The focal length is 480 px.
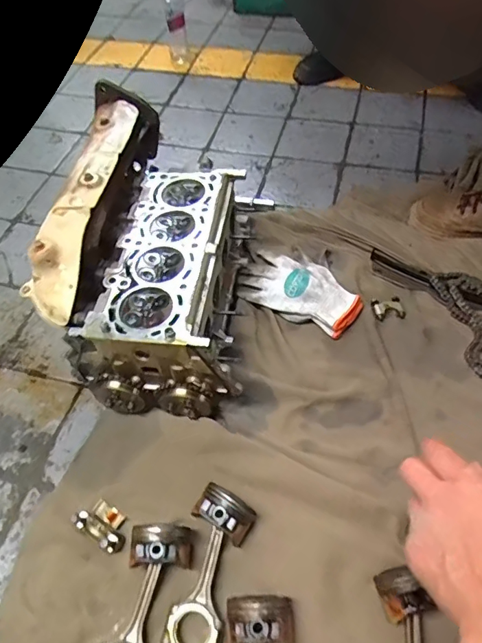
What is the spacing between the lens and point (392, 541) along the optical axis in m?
0.55

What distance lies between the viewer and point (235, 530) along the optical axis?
0.54 m

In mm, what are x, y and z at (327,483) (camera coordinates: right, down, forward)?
(113, 211, 621)

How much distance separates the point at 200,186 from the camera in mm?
716

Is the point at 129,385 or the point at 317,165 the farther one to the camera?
the point at 317,165

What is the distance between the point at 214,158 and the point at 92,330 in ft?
1.83

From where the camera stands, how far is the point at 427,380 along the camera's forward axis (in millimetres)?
694

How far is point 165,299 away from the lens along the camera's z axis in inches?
23.85

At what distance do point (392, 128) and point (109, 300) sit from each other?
72.7 cm

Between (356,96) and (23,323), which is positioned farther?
(356,96)

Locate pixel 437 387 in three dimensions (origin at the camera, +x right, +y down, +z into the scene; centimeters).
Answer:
(28.3, 9.6, 68.7)

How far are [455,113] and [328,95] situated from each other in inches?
10.56

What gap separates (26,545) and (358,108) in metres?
1.01

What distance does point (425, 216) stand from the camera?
82.6 centimetres

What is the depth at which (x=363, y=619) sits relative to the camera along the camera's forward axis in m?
0.52

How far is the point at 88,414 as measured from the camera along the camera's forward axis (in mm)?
686

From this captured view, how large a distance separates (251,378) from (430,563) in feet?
1.26

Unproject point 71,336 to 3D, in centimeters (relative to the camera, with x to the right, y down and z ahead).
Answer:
(-20.5, 1.8, 57.4)

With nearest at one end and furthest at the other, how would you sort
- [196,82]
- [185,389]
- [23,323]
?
[185,389] → [23,323] → [196,82]

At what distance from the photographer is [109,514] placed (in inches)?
23.64

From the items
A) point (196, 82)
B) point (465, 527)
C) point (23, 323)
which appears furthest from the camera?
point (196, 82)

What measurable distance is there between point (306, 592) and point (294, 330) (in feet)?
1.20

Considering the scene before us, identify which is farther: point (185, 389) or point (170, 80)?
point (170, 80)
